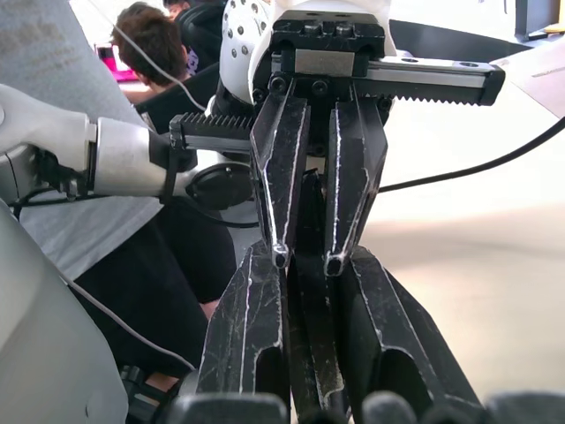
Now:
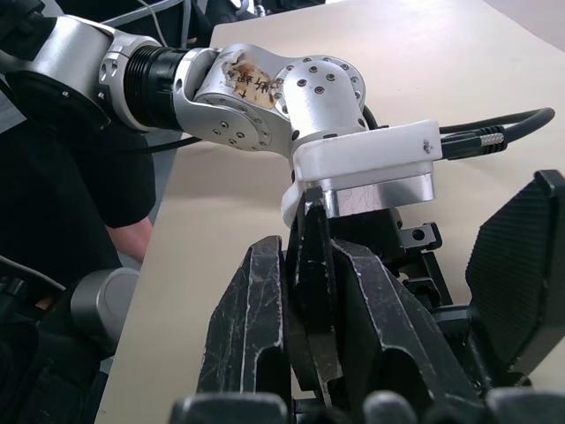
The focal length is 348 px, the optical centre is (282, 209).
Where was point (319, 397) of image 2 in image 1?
on the gripper
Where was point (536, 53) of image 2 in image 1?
out of view
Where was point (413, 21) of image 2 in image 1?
[458, 135]
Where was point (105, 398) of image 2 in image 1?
out of view
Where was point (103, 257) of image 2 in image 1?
[196, 338]
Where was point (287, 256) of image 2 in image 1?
on the gripper
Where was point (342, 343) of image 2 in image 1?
on the gripper
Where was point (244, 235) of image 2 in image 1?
hidden
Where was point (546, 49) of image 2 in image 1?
out of view
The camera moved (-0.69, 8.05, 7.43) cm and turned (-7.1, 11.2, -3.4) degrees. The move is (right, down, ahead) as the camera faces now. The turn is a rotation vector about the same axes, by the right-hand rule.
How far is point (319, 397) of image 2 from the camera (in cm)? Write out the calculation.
In image 1: it moves with the camera, so can't triangulate
Depth: about 8.4 cm
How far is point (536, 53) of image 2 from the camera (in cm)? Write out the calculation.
In image 1: out of view, so can't triangulate
Depth: about 31.4 cm
